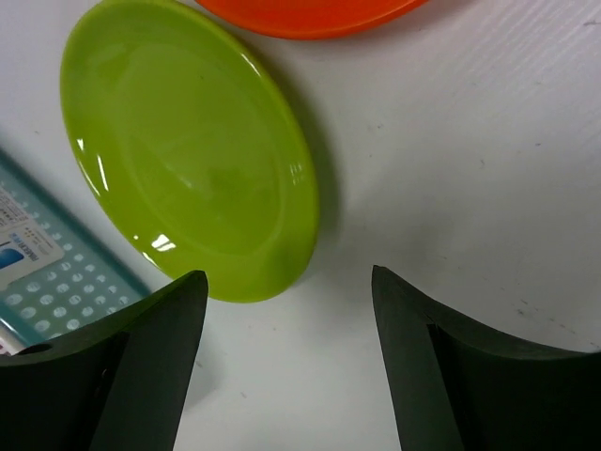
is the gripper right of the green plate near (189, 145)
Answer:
Yep
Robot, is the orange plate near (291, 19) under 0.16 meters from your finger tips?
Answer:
Yep
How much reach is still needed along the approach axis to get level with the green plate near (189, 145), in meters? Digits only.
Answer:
0.066
